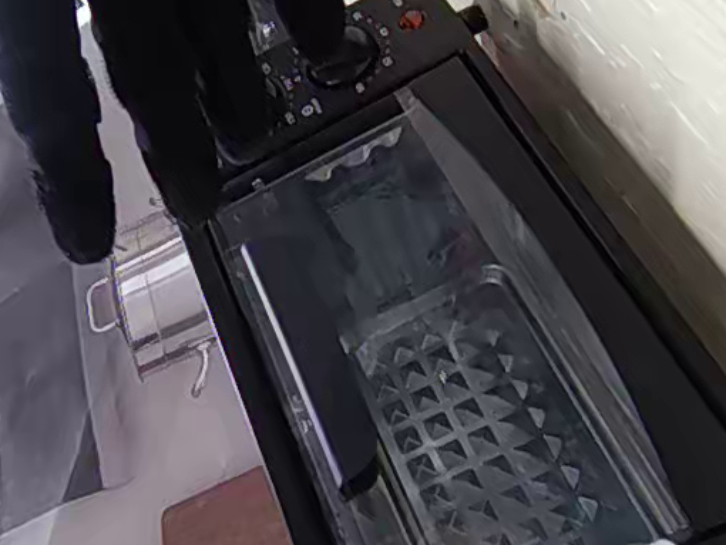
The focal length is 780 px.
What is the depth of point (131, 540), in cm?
69.3
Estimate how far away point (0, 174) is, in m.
1.02
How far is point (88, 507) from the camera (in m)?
0.72
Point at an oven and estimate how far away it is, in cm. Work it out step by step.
Location: (508, 431)
Endpoints: (267, 475), (619, 240)
Apparent span = sqrt((619 - 267)^2 + (475 - 240)^2) = 423 px
True span ≈ 17.8 cm
Depth = focal length * true span / apparent span = 780 * 17.8 / 423 = 32.8 cm
